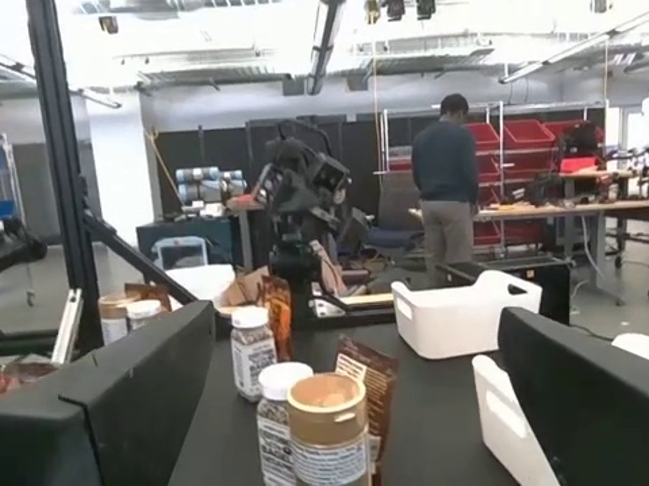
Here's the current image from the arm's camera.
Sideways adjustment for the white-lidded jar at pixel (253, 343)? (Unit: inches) Left 3.5 inches
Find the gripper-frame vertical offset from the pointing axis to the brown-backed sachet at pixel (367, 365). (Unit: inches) Down 6.6 inches
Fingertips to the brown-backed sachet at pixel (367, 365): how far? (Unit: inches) 10.8 inches
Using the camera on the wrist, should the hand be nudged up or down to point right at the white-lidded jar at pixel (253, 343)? Down
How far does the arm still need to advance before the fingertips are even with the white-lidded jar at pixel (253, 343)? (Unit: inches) 13.8 inches
